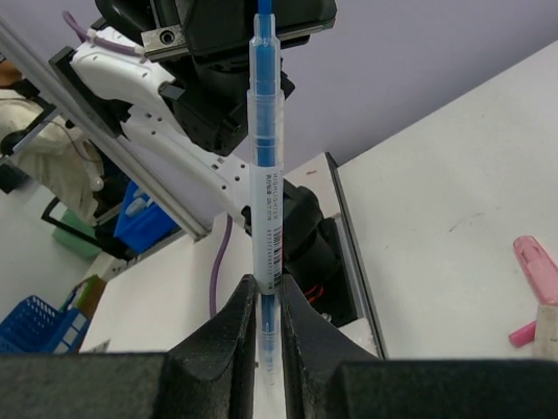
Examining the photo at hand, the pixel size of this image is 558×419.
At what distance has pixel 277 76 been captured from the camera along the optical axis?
108mm

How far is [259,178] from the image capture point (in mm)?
120

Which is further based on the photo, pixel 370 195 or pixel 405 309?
pixel 370 195

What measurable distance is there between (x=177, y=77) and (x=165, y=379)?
0.963 ft

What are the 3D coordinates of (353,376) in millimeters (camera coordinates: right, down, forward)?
(6, 14, 33)

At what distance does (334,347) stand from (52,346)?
2.448m

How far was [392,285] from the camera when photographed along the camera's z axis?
480 mm

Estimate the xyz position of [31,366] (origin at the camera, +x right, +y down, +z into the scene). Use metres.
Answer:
(-0.021, 0.013, 0.033)

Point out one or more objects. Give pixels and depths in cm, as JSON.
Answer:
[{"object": "blue pen", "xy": [264, 156], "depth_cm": 11.6}]

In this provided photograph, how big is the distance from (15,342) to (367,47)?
2371 mm

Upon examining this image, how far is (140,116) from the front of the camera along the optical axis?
0.485m

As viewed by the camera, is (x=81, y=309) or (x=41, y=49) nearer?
(x=41, y=49)

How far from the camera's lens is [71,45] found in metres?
0.659

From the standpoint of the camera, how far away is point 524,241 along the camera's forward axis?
0.407m

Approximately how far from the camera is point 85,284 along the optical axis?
253.0cm

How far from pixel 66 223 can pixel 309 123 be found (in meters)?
1.620

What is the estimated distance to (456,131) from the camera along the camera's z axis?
0.610 metres

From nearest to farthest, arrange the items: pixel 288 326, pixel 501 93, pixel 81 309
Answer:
pixel 288 326
pixel 501 93
pixel 81 309
